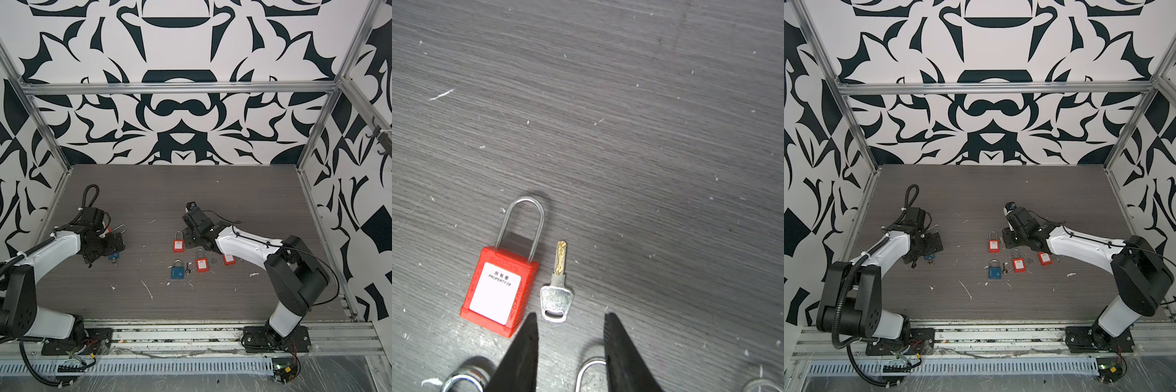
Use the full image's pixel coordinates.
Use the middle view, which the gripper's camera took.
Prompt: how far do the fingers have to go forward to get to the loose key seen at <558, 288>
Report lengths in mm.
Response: ~54 mm.

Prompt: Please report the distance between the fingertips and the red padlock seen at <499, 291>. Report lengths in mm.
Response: ~71 mm.

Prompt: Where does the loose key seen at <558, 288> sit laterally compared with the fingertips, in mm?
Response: 9 mm to the left.

